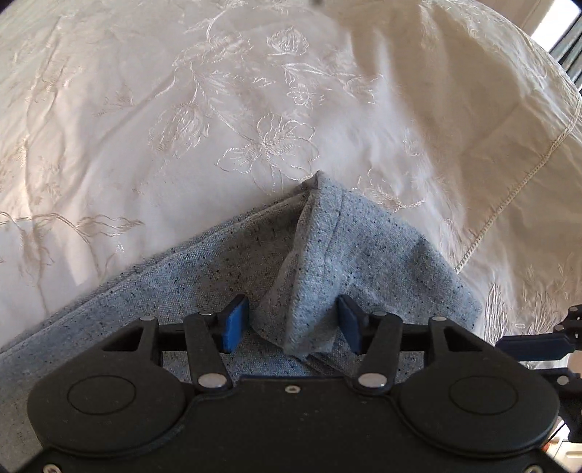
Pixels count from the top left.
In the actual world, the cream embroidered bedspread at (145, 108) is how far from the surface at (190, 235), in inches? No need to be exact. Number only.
5
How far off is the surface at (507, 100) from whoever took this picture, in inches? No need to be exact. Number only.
9
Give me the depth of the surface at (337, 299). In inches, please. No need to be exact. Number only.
5
